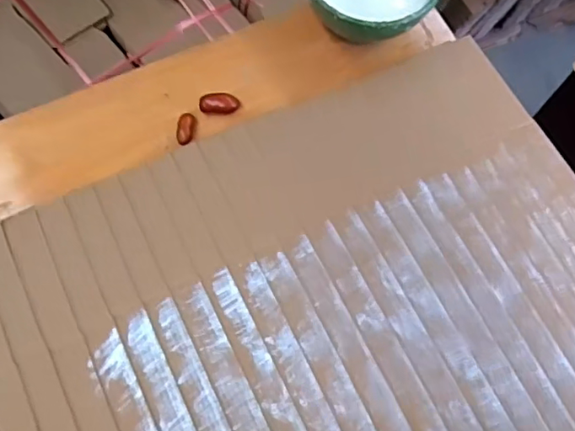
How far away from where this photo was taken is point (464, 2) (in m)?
1.23

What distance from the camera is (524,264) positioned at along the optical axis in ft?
1.58

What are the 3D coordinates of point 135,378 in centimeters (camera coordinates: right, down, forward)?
(-11.5, 12.3, 41.7)

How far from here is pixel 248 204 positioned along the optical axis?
0.47m

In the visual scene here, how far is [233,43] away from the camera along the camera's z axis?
0.56 metres

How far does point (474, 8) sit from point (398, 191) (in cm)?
92.5

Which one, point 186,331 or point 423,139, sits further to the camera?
point 423,139

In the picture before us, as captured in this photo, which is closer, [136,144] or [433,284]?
[433,284]

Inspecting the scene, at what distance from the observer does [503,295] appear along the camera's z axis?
46.7 centimetres

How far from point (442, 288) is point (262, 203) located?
0.17m

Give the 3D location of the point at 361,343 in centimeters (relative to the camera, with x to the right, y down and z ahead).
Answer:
(5.8, 10.2, 43.7)

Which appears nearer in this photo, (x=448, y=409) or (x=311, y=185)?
(x=448, y=409)

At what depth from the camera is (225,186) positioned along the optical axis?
477 millimetres

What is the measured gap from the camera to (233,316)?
1.433 feet

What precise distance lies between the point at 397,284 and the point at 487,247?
9.2cm

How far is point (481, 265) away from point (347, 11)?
257 mm

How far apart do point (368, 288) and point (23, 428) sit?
28.1cm

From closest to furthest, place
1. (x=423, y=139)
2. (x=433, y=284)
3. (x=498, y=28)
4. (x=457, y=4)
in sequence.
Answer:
(x=433, y=284) < (x=423, y=139) < (x=457, y=4) < (x=498, y=28)

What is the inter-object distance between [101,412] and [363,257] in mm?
237

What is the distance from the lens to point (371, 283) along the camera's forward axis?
45.9 cm

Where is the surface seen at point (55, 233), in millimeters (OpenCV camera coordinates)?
(-191, 15, 455)

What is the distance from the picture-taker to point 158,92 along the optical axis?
0.55m

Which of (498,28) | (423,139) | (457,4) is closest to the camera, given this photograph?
(423,139)
